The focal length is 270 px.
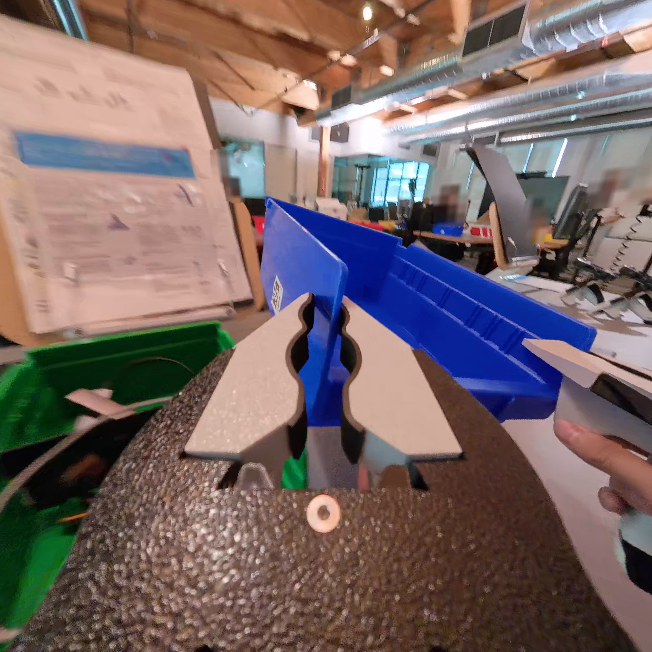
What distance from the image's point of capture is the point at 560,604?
41 mm

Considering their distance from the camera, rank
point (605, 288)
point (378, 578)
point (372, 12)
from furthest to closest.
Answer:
point (372, 12)
point (605, 288)
point (378, 578)

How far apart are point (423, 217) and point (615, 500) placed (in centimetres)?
401.3

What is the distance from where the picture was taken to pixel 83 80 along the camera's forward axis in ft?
1.335

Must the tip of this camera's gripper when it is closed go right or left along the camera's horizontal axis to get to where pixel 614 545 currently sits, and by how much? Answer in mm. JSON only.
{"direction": "right", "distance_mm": 271}

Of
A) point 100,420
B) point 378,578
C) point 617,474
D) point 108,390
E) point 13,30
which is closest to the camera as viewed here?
point 378,578

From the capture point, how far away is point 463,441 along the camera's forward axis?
6.7 cm

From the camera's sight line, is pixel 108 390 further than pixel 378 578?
Yes

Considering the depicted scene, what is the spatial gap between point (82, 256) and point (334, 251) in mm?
343

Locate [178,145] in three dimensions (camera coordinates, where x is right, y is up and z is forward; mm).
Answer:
(-248, 304, 460)

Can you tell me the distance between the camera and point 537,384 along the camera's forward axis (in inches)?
8.11

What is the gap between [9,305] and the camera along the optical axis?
0.331m

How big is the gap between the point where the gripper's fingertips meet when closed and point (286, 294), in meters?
0.074

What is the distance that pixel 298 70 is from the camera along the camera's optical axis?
15.748ft

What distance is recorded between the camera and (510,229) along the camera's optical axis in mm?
956

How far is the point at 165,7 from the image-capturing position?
3716 millimetres

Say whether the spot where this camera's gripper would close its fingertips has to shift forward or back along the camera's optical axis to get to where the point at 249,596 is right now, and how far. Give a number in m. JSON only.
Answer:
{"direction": "back", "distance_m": 0.112}

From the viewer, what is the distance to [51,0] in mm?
2738

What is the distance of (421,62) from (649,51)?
2850 mm

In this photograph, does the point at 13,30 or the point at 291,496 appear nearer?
the point at 291,496

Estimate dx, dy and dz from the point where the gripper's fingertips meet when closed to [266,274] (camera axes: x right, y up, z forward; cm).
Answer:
(-6.5, 4.1, 14.6)

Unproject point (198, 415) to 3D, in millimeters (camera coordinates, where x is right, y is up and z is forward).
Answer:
(-34, -24, 73)

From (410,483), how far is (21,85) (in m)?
0.633

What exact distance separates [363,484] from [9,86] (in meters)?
0.669

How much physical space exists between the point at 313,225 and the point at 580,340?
11.73 inches

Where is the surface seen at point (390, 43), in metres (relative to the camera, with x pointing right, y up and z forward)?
(1.002, 4.379, 4.237)
